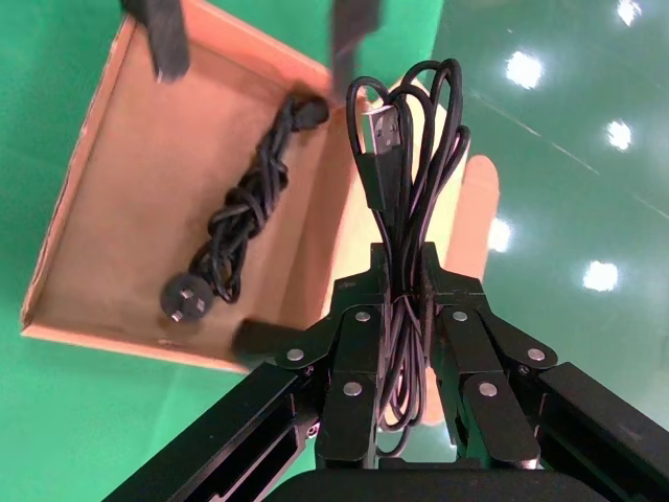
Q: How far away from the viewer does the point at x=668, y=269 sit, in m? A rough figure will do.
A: About 0.73 metres.
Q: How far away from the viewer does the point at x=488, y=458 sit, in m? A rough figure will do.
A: About 0.07 metres.
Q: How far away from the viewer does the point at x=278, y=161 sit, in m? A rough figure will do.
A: About 0.37 metres.
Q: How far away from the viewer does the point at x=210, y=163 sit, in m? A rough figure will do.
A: About 0.36 metres.
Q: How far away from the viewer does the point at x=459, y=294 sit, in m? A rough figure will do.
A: About 0.12 metres.
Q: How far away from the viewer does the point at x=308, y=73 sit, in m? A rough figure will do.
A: About 0.37 metres.
